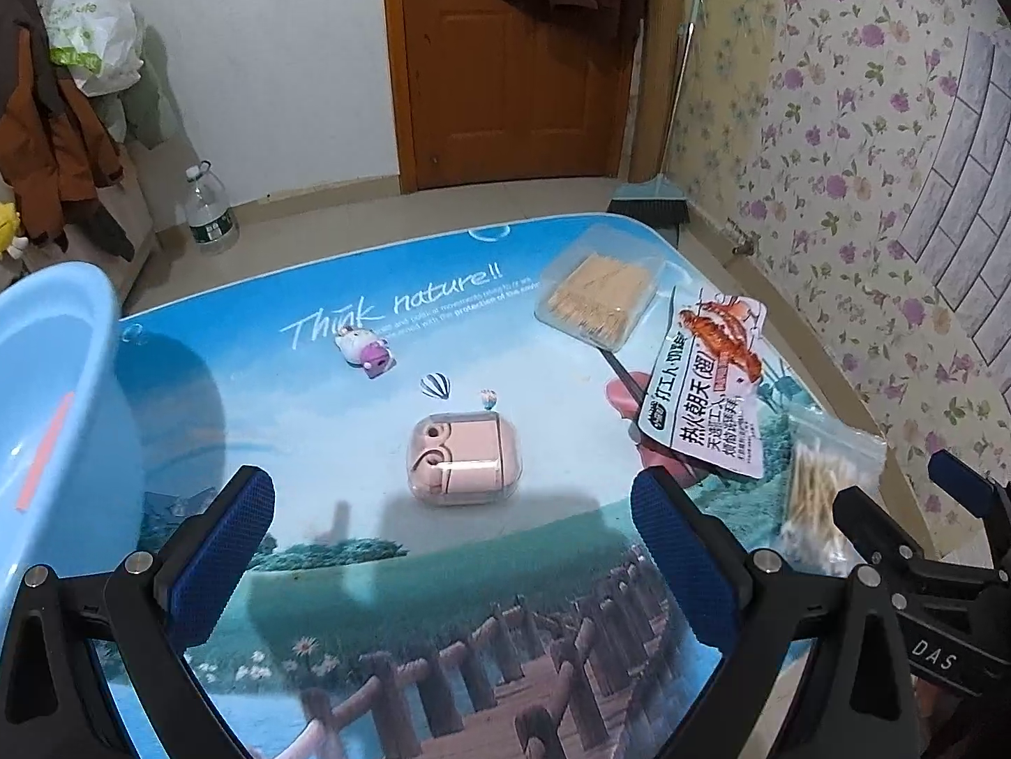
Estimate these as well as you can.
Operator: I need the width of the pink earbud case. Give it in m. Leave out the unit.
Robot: 0.047
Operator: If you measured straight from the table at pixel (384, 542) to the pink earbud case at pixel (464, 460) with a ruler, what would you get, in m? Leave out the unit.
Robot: 0.053
